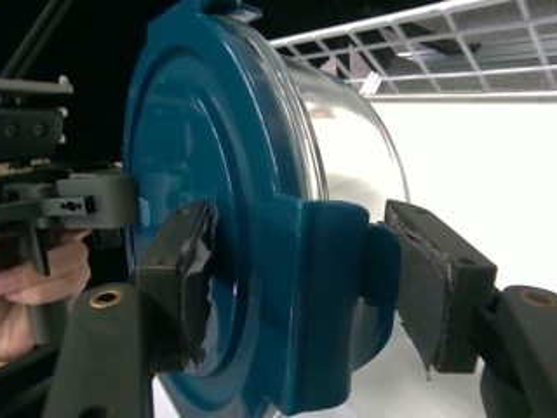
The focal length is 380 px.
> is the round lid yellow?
No, the round lid is blue.
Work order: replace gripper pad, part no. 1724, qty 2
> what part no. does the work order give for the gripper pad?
The gripper pad's part number is 1724.
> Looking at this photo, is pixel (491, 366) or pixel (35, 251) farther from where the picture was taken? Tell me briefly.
Pixel (35, 251) is the more distant one.
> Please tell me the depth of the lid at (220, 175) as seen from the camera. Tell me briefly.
About 9.3 cm.
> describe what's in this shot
A gripper's two dark jaws are around the edge of a clear round container with a blue clip-on lid, with a white surface and a white wire rack behind it and a hand at the left.
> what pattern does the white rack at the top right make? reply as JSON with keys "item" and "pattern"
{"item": "white rack", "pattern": "grid"}
